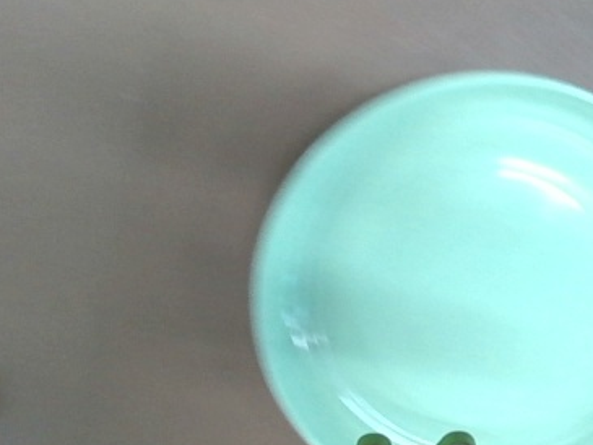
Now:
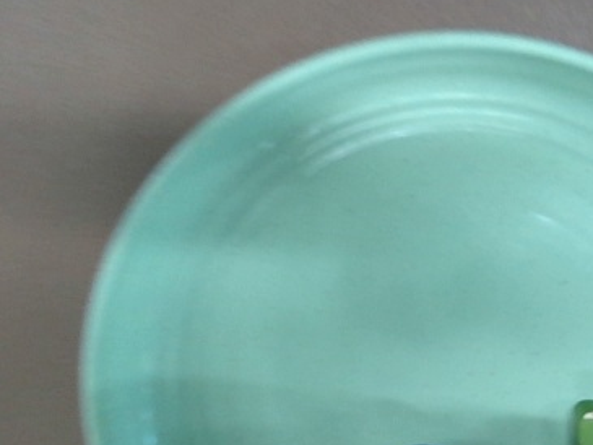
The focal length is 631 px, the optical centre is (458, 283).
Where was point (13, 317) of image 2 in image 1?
[199, 213]
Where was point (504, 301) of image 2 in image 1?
[537, 254]
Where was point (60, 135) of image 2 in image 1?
[262, 95]
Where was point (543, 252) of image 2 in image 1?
[568, 226]
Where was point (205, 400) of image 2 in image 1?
[327, 289]
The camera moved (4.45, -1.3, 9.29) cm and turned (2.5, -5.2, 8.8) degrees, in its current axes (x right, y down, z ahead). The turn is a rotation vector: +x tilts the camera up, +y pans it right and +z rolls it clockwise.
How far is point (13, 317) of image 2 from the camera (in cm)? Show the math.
Match in image 1: (199, 213)
Lens distortion: too large to triangulate
Depth by eye ~ 18.7 cm
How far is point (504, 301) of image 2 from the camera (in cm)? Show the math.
Match in image 1: (537, 254)
Lens distortion: small
Without the rotation = (537, 254) rotated by (-2.5, 5.2, -8.8) degrees = (592, 265)
Disparity in x = 592 - 504 = 88 px
Pixels from centre = 592 - 458 = 134 px
Depth = (focal length * move right - pixels from centre * move ahead) / disparity = (631 * 4.45 - 134 * 9.29) / 88 = (2807.95 - 1244.86) / 88 = 1563.09 / 88 = 17.8 cm
